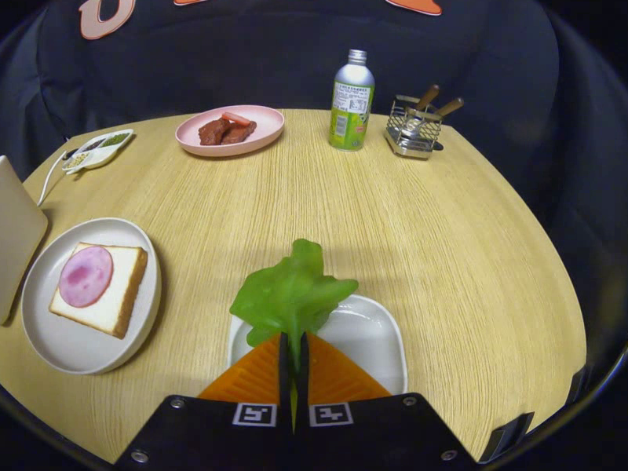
the spot at x=308, y=50 z-depth (cm) ... 47.4
sensor-to-spot at x=391, y=176 distance (cm) ... 37.8
camera depth of the spot at x=418, y=256 (cm) ... 27.0
the spot at x=299, y=203 distance to camera (cm) ... 32.0
depth to the spot at x=309, y=336 (cm) ... 13.4
the spot at x=123, y=162 z-depth (cm) ... 37.4
camera depth of the spot at x=395, y=193 (cm) ... 34.6
